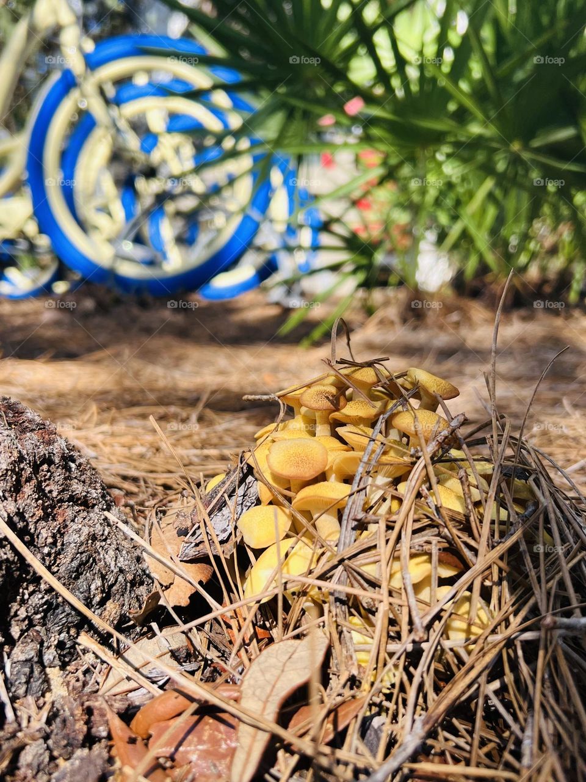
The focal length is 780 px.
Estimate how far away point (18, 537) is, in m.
0.317
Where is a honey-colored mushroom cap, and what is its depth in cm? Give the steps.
Position in the image: (298, 458)
Opposite edges: (267, 459), (326, 457)
Apparent size = sqrt((326 - 267)**2 + (459 - 457)**2) = 59 px
True size ~ 2.5 cm
Distance from the camera = focal length * true size / apparent size = 780 * 2.5 / 59 = 33.1 cm
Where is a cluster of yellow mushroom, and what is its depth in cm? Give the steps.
Position in the image: (328, 472)
Opposite edges: (318, 613), (387, 371)
Apparent size = sqrt((387 - 318)**2 + (613 - 371)**2) = 252 px
True size ~ 10.7 cm
Distance from the camera = focal length * true size / apparent size = 780 * 10.7 / 252 = 33.1 cm
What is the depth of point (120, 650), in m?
0.323
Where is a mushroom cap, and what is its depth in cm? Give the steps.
Position in the image: (271, 562)
Opposite edges: (244, 587), (311, 547)
Apparent size = sqrt((311 - 244)**2 + (587 - 547)**2) = 78 px
True size ~ 3.3 cm
Distance from the camera = focal length * true size / apparent size = 780 * 3.3 / 78 = 33.0 cm
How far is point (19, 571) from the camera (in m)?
0.315
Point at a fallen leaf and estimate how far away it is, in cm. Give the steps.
Position in the image: (173, 707)
Opposite edges: (130, 723), (237, 684)
Apparent size = sqrt((237 - 130)**2 + (723 - 684)**2) = 114 px
True size ~ 4.3 cm
Distance from the camera = focal length * true size / apparent size = 780 * 4.3 / 114 = 29.4 cm
